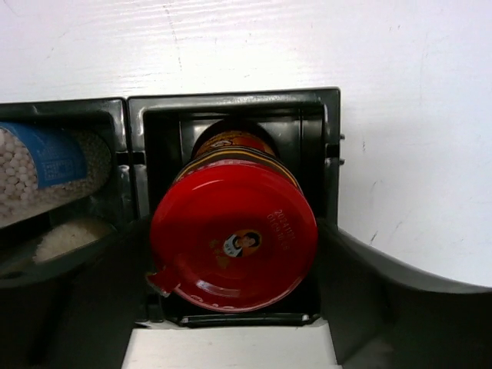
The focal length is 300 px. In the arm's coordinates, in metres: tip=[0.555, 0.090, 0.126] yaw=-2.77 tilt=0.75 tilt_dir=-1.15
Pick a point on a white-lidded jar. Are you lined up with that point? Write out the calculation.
White-lidded jar: pixel (51, 167)
Going straight down, the gripper lands at: (233, 222)
Offset right in the picture ≈ -0.109 m
Offset up in the picture ≈ 0.025 m
Picture right, in the arm's axes = (cos(yaw), sin(yaw)) = (cos(-2.77), sin(-2.77)) = (-0.932, -0.363)
Picture up, in the arm's axes = (-sin(yaw), cos(yaw)) = (0.363, -0.932)
Move = offset right × picture right + offset up × picture up = -0.109 × (-0.932, -0.363) + 0.025 × (0.363, -0.932) = (0.111, 0.016) m
Target = tip + move = (0.555, 0.090) + (0.111, 0.016) = (0.666, 0.106) m
Distance to move = √(0.111² + 0.016²) = 0.112 m
Lined up (within 0.02 m)? 0.112 ≥ 0.02, so no
